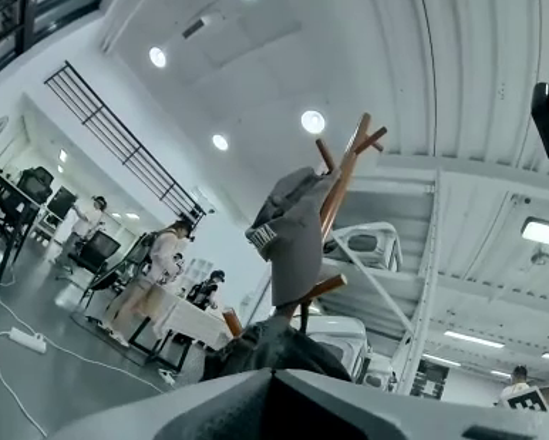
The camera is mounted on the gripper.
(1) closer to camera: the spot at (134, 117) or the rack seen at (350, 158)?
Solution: The rack seen at (350, 158)
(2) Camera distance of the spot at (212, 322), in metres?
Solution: 2.07m
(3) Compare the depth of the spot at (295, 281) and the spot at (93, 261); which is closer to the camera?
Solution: The spot at (295, 281)
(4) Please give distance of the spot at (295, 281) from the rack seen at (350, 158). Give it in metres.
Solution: 0.34m
